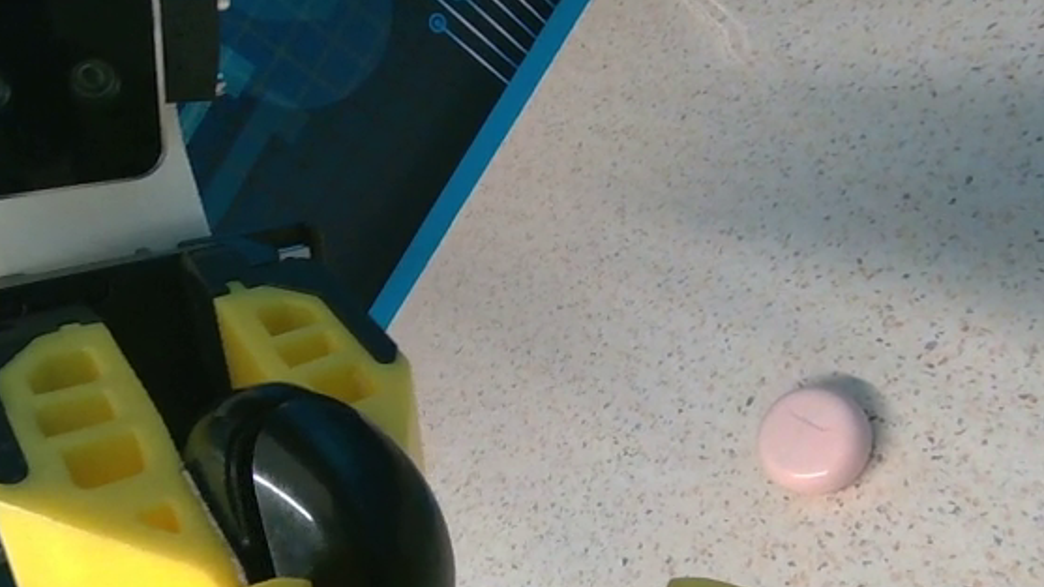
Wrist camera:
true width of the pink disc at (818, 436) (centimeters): 5
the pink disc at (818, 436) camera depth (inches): 12
